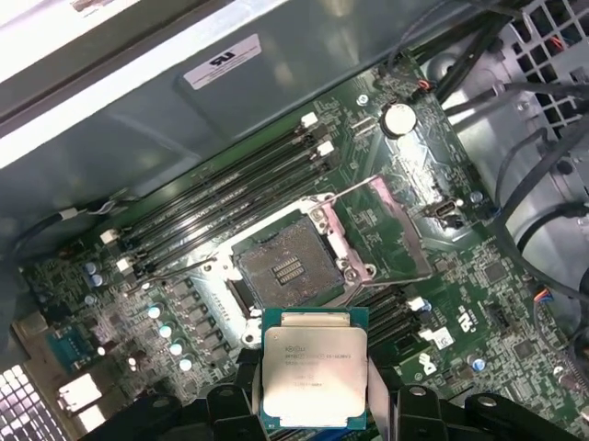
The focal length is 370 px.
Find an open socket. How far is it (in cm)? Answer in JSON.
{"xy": [287, 266], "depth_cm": 24.7}
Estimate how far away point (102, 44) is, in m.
0.096
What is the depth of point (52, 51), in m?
0.096
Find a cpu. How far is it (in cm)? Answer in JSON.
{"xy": [315, 370], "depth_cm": 14.5}
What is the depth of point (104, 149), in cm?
15.2
